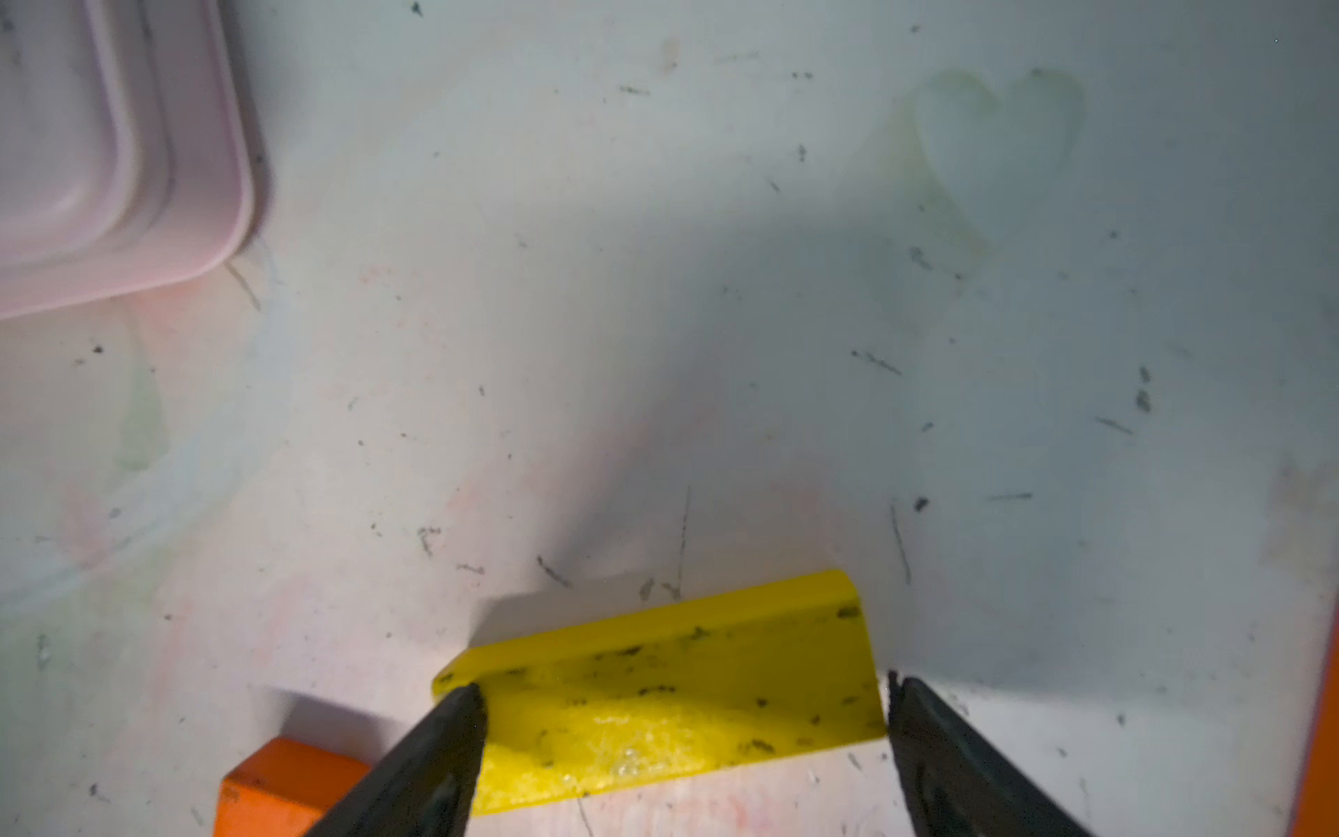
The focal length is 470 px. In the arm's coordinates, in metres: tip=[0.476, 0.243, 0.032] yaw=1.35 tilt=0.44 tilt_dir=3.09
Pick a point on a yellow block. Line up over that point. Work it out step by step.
Yellow block: at (674, 697)
Spot straight below the gripper: (679, 702)
Gap right in the picture ≈ -0.001 m
Gap up in the picture ≈ 0.003 m
Picture right, in the arm's axes = (cos(yaw), sin(yaw)) = (cos(1.35), sin(1.35)) = (0.219, 0.976)
Picture up, in the arm's axes = (-sin(yaw), cos(yaw)) = (-0.976, 0.219)
Move = gap right × picture right + gap up × picture up = -0.001 × (0.219, 0.976) + 0.003 × (-0.976, 0.219) = (-0.003, 0.000) m
Goal = tip + move = (0.476, 0.243) + (-0.003, 0.000) = (0.473, 0.243) m
Distance to move = √((-0.003)² + 0.000²) = 0.003 m
Already lined up (within 0.02 m)? 0.003 < 0.02, so yes
